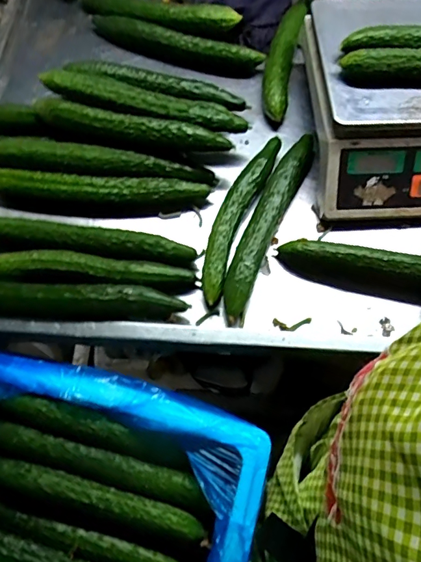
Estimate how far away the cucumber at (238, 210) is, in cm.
58.2
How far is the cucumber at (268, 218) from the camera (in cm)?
57.9
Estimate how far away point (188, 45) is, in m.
0.68
